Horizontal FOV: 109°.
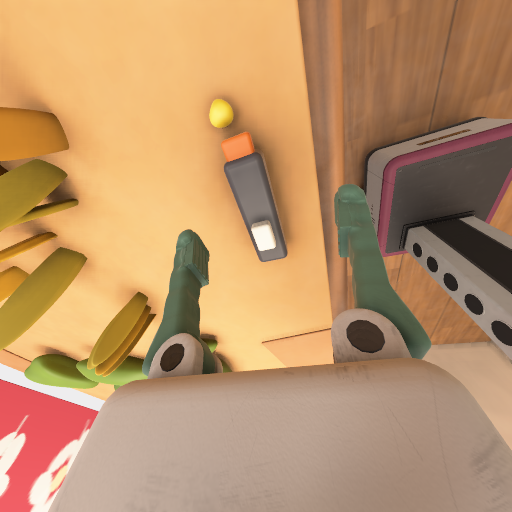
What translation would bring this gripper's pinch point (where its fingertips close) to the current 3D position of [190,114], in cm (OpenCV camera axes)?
(-6.0, -9.4, 1.5)

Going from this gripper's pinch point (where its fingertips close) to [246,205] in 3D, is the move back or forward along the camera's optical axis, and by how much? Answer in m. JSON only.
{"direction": "forward", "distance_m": 0.030}

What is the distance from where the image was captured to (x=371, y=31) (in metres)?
0.570

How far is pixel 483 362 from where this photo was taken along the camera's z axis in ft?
4.835

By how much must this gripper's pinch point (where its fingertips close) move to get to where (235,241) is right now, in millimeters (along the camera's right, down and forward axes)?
(-31, 4, 90)

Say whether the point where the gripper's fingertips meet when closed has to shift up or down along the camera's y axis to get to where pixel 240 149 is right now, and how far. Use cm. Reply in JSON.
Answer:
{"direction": "up", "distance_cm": 6.0}

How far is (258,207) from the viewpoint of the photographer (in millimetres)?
165

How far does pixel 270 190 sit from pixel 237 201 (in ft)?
0.102

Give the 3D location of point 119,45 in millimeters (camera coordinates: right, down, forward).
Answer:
(-96, -148, 127)

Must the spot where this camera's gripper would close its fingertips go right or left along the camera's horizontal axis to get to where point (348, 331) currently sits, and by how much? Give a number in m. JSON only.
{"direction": "right", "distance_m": 0.021}

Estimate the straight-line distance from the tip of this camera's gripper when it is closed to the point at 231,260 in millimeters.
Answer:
120

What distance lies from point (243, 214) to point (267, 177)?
0.128ft

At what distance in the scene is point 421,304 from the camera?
4.389ft

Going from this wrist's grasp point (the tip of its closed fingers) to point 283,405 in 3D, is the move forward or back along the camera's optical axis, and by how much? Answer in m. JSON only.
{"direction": "back", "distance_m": 0.098}

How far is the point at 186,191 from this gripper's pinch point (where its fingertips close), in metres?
0.106

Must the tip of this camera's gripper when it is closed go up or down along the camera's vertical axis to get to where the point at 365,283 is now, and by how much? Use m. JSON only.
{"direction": "down", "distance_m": 0.032}

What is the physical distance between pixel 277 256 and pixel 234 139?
0.115 meters

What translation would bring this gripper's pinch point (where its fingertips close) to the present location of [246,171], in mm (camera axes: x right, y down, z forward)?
(-14, -46, 12)

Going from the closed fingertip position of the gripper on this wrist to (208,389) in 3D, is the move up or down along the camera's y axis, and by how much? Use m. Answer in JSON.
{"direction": "down", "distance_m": 0.054}

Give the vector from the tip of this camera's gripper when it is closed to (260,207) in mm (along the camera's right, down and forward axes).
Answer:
(-2, -22, 31)
